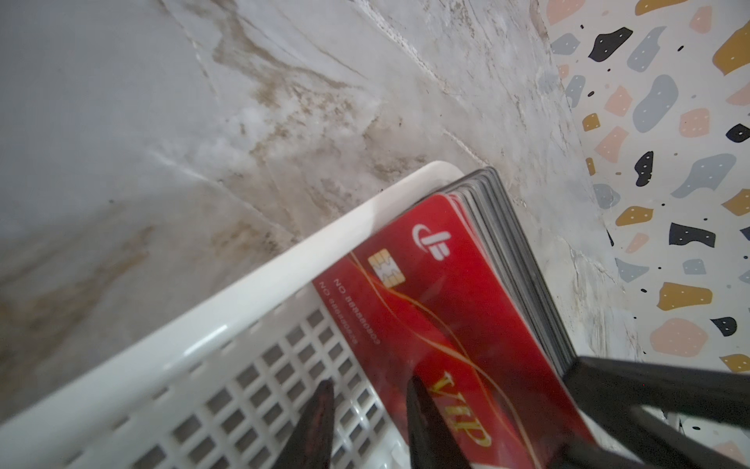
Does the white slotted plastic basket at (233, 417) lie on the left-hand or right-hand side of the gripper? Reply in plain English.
In this image, the white slotted plastic basket at (233, 417) sits on the gripper's left.

